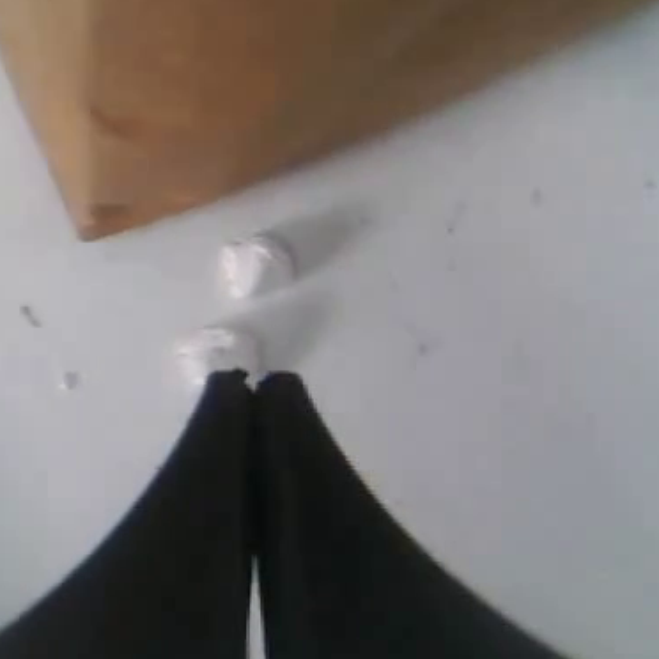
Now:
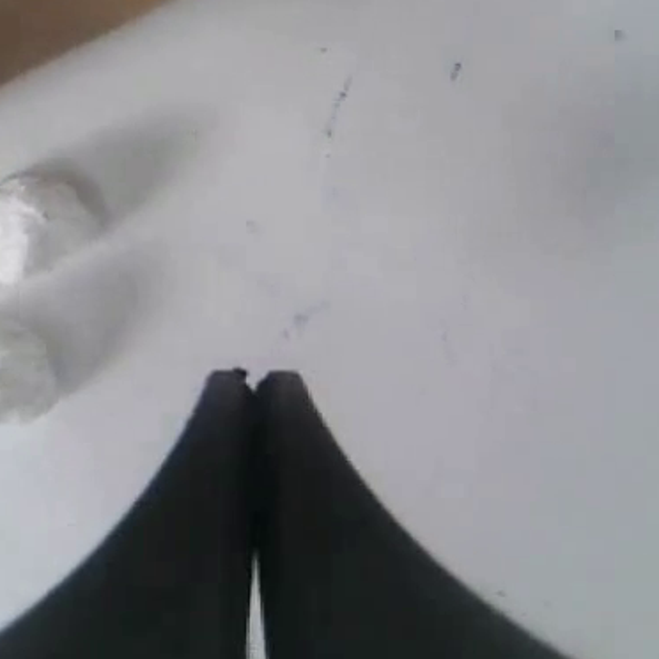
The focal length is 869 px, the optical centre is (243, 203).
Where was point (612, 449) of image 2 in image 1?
out of view
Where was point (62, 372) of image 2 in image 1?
[263, 362]
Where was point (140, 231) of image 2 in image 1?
[322, 281]
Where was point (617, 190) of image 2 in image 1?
[658, 287]
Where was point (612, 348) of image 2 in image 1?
[658, 398]
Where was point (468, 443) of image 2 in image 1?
[551, 455]
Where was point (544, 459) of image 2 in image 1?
[609, 474]
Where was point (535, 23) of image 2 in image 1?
[596, 172]
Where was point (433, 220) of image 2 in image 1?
[524, 294]
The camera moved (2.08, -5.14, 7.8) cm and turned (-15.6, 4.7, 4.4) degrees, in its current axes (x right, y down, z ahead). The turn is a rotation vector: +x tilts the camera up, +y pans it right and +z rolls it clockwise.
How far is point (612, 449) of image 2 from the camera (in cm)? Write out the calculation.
Match in image 1: out of view, so can't triangulate
Depth by eye: about 17.3 cm
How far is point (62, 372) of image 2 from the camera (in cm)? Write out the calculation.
Match in image 1: (263, 362)
Lens distortion: small
Without the rotation = (263, 362) rotated by (15.6, -4.7, -4.4) degrees = (194, 124)
Disparity in y = 124 - 372 = -248 px
Pixels from centre = 124 - 203 = -79 px
Depth = (focal length * move down - pixels from centre * move ahead) / disparity = (869 * (-5.14) - (-79) * 7.8) / (-248) = (-4466.66 - (-616.2)) / (-248) = -3850.46 / (-248) = 15.5 cm
